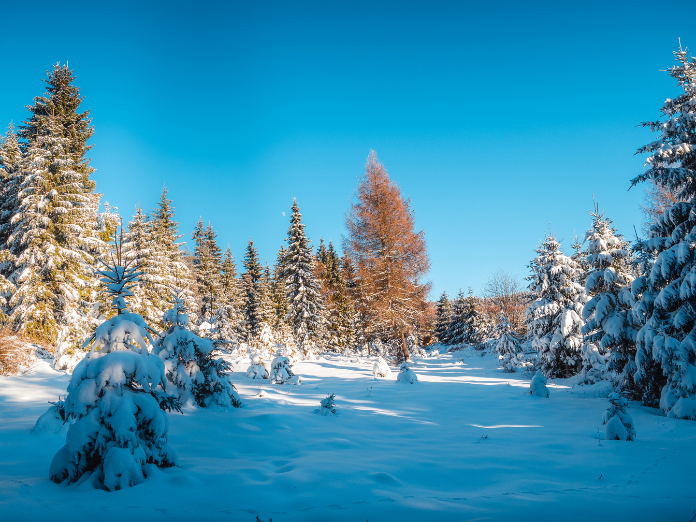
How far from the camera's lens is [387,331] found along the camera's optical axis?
19906 mm

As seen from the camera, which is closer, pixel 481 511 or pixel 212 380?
pixel 481 511

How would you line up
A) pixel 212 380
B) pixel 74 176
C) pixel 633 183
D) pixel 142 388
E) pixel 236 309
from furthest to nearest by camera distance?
pixel 236 309 > pixel 74 176 > pixel 633 183 > pixel 212 380 > pixel 142 388

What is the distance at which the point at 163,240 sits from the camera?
26.1 m

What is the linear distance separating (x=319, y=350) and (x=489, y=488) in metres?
23.9

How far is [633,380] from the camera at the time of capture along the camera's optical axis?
366 inches

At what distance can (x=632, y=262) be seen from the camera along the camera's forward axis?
29.7 feet

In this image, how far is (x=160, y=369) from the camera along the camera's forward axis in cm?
424

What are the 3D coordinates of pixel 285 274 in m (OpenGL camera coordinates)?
(-5.15, -1.13, -29.11)

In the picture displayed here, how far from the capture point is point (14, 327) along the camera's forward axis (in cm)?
1518

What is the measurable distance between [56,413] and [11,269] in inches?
656

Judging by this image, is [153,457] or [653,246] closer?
[153,457]

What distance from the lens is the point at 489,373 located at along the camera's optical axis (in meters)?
17.1

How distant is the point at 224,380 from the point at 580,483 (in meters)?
6.10

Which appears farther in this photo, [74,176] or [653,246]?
[74,176]

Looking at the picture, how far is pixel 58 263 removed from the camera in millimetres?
16203

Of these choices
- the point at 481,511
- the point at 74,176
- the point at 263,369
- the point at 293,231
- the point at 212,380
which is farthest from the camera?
the point at 293,231

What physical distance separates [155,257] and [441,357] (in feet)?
69.8

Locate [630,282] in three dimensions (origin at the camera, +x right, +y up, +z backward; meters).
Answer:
(9.44, -0.74, -11.84)

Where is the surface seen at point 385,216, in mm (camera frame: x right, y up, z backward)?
(2094, 2500, -19797)

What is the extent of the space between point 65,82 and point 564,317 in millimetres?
28942

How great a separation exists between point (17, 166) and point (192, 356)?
20.6 meters

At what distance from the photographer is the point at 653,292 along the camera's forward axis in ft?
27.9
